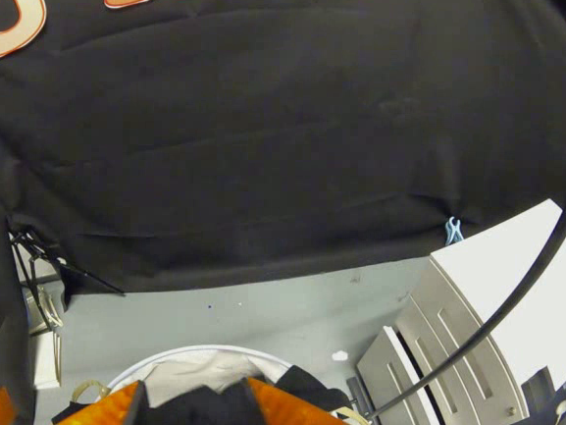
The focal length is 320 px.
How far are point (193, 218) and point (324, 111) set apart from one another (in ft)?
1.713

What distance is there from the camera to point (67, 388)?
737mm

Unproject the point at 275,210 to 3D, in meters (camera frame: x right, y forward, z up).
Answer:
(-0.023, 0.980, 0.007)

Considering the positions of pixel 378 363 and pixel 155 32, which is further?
pixel 378 363

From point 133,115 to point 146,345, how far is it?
87.0 cm

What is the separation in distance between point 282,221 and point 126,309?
720 mm

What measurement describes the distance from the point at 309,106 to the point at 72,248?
2.955 ft

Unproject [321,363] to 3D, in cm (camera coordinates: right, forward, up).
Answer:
(15.9, 92.7, -54.9)

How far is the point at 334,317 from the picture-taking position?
3.562ft

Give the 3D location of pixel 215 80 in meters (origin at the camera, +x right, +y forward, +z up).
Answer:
(-0.137, 0.673, 0.355)

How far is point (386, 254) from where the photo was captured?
129.5 centimetres

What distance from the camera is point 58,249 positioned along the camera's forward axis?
0.854 metres

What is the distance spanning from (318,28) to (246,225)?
2.264 feet

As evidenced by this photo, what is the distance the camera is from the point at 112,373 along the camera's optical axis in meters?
0.827

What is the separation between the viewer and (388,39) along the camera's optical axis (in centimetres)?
70.7

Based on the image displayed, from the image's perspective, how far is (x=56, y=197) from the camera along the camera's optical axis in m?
0.728

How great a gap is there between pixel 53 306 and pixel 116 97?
974mm

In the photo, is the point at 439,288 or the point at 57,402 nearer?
the point at 439,288

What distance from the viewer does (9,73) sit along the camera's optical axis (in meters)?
0.466

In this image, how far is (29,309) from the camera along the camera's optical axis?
0.839 meters

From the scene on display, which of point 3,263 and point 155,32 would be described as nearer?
point 155,32
